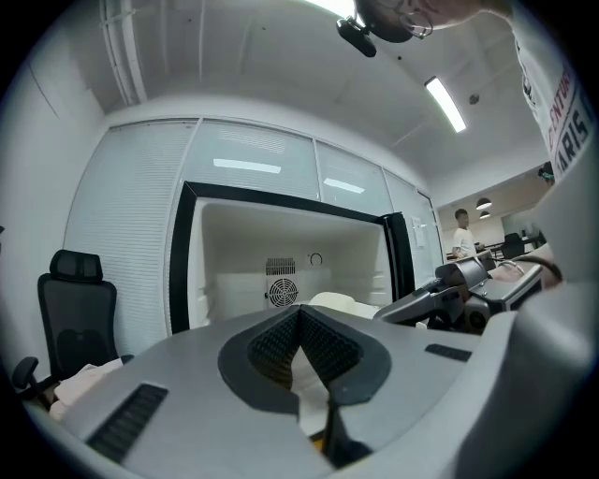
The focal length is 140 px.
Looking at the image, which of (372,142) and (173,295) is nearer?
(173,295)

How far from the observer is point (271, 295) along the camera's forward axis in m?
0.350

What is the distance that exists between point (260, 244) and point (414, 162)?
3.589 metres

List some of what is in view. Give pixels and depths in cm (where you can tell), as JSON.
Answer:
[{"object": "person", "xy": [460, 235]}, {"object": "fan", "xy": [283, 293], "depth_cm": 36.2}]

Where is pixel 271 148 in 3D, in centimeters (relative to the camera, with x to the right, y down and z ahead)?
(-23.4, -77.9, 110.2)

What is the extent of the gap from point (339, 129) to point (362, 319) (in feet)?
7.147

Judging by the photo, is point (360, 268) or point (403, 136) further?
point (403, 136)

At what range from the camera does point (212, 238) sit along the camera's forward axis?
223 mm

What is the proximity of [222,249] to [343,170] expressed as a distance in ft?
4.682

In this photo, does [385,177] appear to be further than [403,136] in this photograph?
No

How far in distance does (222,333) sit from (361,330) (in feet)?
0.247

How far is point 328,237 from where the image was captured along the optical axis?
353 millimetres

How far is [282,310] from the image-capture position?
96 mm

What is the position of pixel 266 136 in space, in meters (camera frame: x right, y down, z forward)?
(-0.297, -0.929, 1.114)

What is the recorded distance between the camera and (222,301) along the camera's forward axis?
11.63 inches

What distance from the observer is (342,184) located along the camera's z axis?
129.9 cm

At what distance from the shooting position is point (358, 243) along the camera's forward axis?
361 millimetres

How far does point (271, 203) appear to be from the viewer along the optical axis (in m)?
0.192
